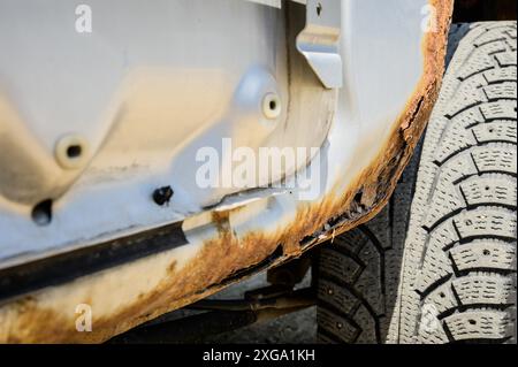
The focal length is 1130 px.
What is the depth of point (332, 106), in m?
0.726
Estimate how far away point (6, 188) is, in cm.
57.6
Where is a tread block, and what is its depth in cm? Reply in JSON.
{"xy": [337, 296], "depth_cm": 91.6}
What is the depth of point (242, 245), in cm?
68.3
